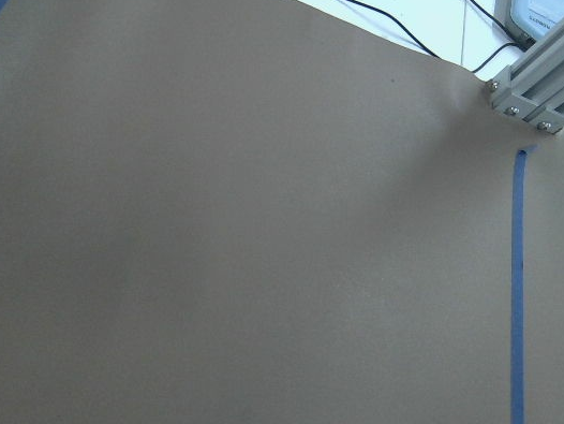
camera depth of the point at <545, 84>:
38.9cm
camera depth of the point at <100, 294>:
26.9cm
camera depth of the point at <460, 208>:
37.3cm
camera depth of the point at <10, 296>:
25.5cm
camera depth of the point at <211, 199>:
31.3cm
camera depth of the point at <385, 315>:
31.8cm
